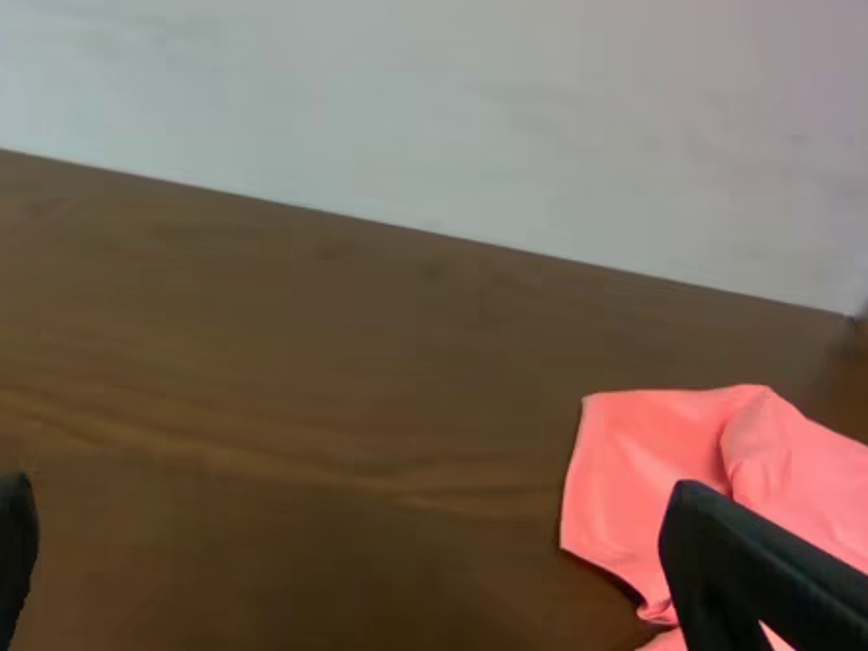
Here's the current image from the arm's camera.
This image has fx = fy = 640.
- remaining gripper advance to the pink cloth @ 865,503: 22 cm
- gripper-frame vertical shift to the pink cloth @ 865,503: Down: 20 cm
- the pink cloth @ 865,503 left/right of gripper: Right
